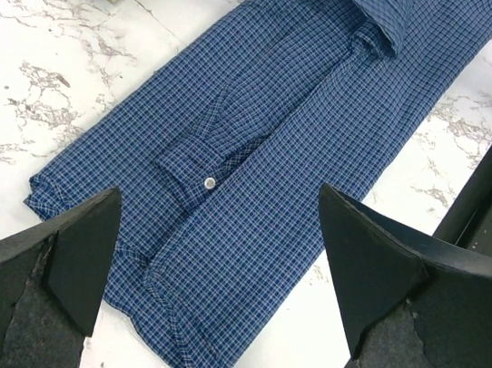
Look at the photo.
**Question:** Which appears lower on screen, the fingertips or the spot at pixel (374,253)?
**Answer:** The spot at pixel (374,253).

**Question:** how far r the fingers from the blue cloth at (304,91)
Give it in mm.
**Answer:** About 300 mm.

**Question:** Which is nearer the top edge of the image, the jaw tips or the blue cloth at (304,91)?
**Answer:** The blue cloth at (304,91).

